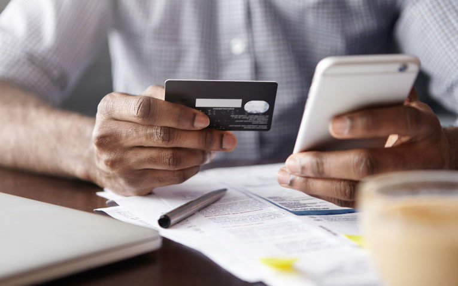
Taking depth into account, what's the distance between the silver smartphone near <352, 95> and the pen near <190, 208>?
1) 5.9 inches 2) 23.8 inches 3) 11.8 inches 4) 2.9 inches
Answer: 1) 5.9 inches
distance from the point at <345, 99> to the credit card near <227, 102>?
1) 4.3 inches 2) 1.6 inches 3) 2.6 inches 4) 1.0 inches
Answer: 1) 4.3 inches
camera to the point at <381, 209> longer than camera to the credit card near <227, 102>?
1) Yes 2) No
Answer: 2) No
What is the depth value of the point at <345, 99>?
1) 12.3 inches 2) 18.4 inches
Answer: 2) 18.4 inches
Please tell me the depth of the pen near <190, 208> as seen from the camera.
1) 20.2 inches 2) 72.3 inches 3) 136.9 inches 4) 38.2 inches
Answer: 1) 20.2 inches
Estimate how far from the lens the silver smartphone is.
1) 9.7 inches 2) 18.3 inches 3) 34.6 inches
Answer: 2) 18.3 inches
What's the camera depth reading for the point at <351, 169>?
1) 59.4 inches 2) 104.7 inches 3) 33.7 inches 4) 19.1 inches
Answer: 4) 19.1 inches
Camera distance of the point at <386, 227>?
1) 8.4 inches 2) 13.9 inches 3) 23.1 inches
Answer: 2) 13.9 inches
